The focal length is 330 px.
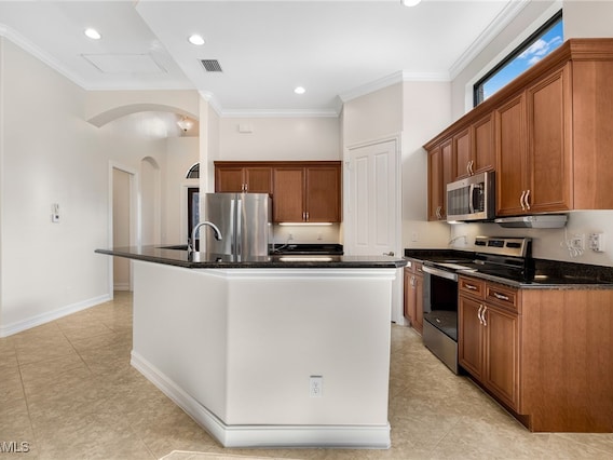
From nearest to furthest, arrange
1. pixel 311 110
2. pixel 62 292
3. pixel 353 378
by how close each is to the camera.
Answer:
1. pixel 353 378
2. pixel 62 292
3. pixel 311 110

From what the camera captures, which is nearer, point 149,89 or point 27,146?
point 27,146

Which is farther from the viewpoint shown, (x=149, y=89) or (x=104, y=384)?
(x=149, y=89)

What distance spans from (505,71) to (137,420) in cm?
431

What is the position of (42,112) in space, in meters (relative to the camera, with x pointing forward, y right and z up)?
(4.09, -3.37, 1.49)

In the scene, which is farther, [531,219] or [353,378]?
[531,219]

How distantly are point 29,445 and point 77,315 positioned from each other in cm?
314

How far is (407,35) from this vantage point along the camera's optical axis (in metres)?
3.30

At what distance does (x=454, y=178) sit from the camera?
134 inches

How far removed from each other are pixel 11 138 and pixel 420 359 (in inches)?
198

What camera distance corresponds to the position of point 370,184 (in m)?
4.47

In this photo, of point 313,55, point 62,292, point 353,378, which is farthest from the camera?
point 62,292

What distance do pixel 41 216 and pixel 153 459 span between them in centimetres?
378

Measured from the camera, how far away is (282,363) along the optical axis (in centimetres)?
185

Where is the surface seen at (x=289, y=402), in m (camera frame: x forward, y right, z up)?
(1.85, -0.10, -0.98)

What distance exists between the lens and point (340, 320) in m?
1.84

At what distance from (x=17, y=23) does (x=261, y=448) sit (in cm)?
478

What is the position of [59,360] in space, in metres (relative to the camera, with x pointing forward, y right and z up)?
(3.01, -2.31, -1.22)

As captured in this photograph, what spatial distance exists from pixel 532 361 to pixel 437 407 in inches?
27.5

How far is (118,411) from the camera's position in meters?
2.17

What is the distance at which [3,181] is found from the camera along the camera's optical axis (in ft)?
11.7

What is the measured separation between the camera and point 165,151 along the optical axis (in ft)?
22.5

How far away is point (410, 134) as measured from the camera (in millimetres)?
4141
